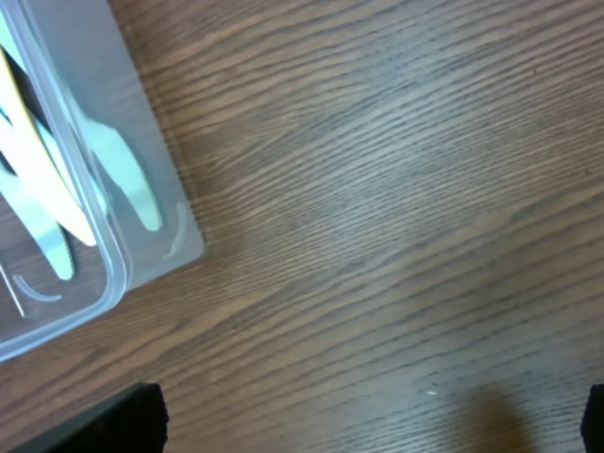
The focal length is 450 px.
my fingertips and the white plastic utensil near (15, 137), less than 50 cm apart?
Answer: Yep
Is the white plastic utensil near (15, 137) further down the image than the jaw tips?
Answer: Nope
